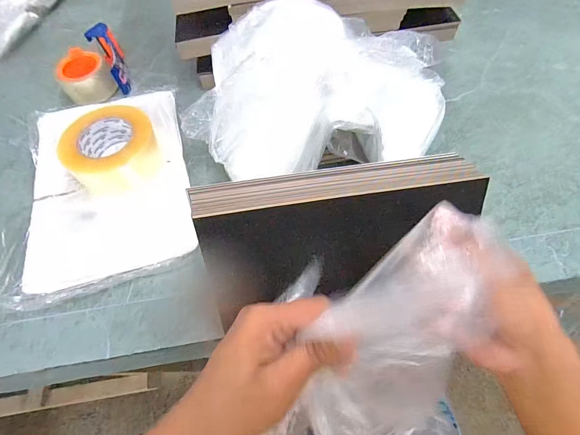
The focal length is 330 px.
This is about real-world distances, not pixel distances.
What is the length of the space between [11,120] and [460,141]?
0.80 metres

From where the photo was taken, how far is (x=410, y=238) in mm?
193

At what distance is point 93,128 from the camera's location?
1.684 feet

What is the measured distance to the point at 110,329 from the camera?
0.41 meters

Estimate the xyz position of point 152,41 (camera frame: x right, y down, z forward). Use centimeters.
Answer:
(-28.9, -37.1, 70.3)

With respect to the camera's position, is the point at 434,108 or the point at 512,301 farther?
the point at 434,108

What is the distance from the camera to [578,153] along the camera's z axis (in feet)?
1.63

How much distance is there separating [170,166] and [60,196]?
157 millimetres

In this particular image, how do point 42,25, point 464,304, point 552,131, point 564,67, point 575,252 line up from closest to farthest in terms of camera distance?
point 464,304
point 575,252
point 552,131
point 564,67
point 42,25

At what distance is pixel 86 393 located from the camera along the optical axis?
94.3cm

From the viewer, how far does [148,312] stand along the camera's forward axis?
0.42 m

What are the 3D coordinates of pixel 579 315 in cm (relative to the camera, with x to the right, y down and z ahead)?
(109.5, 37.1, 119.5)

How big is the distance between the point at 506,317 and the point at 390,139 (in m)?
0.28

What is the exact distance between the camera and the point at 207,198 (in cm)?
28.5

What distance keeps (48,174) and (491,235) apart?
2.008 feet

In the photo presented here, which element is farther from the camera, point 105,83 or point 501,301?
point 105,83

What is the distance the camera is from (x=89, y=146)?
1.698 ft

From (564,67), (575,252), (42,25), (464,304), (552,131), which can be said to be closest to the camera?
(464,304)

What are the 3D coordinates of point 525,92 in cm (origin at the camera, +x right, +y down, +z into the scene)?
(41.4, -21.9, 56.0)

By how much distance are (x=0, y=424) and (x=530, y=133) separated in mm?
1696

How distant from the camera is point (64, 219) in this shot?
0.47 m

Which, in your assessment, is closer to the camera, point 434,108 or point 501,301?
point 501,301

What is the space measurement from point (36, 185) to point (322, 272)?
0.49 m
